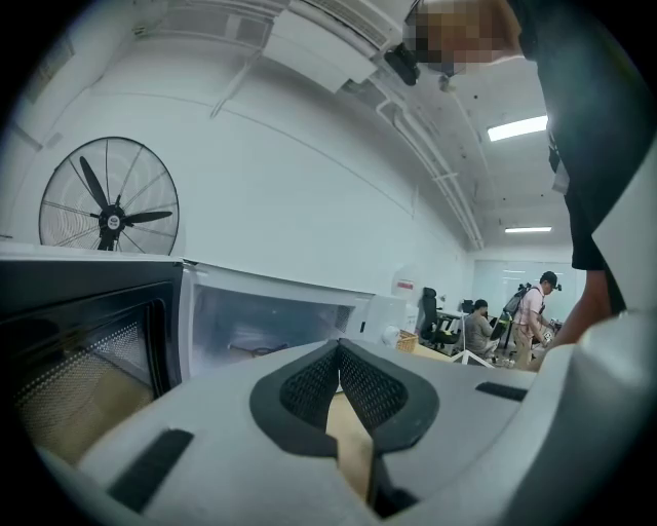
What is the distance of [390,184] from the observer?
1856 mm

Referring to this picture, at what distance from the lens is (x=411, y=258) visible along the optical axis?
2137 millimetres

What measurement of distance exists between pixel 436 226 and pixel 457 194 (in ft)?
2.30

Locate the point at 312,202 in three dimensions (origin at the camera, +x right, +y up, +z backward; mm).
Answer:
(-174, 519, -1287)

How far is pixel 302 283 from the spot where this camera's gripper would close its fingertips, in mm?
149

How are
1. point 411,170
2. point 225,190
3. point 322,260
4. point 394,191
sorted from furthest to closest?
1. point 411,170
2. point 394,191
3. point 322,260
4. point 225,190

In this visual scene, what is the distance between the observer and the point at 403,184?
2.03m

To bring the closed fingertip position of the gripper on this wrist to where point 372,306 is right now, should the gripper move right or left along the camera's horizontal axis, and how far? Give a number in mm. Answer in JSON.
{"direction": "right", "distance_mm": 76}

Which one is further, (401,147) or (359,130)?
(401,147)

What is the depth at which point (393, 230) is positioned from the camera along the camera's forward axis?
6.208ft

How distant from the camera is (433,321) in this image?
225.9 centimetres

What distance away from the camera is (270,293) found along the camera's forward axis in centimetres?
22.3

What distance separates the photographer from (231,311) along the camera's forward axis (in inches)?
16.39

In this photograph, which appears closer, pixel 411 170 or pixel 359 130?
pixel 359 130

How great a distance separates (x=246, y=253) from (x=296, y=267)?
0.39 m

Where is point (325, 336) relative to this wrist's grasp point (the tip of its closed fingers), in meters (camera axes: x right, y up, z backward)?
(-0.025, -0.136, -0.266)

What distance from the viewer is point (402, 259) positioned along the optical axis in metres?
2.02

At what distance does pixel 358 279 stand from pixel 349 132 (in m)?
1.69

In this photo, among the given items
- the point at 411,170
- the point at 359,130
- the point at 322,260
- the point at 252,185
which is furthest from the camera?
the point at 411,170

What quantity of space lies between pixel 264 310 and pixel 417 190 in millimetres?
2729

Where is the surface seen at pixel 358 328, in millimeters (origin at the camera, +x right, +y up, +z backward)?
(56, -140, -315)

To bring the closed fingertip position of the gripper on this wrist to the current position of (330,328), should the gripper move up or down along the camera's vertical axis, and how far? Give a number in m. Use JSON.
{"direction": "down", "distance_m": 0.110}

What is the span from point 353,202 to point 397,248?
2.872ft

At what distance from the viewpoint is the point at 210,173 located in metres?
0.85

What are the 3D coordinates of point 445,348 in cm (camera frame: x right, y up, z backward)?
(202.0, -155.1, -222.8)

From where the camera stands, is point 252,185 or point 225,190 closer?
point 225,190

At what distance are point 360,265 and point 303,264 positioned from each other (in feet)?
2.08
